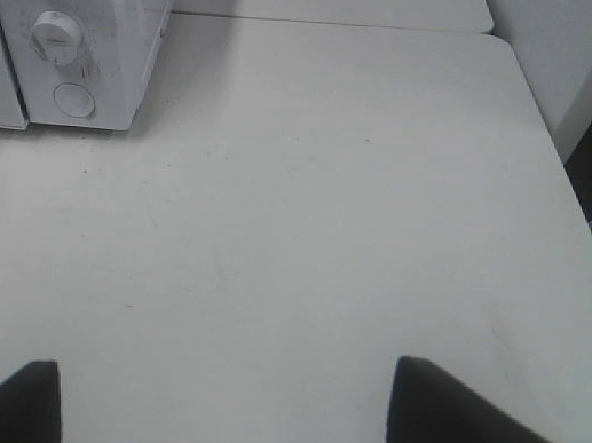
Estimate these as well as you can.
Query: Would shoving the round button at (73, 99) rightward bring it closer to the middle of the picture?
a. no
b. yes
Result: b.
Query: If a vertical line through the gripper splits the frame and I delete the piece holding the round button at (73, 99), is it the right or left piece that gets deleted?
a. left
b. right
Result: a.
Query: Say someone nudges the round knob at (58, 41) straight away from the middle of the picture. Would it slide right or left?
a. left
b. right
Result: a.
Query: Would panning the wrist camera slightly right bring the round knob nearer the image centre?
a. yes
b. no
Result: b.
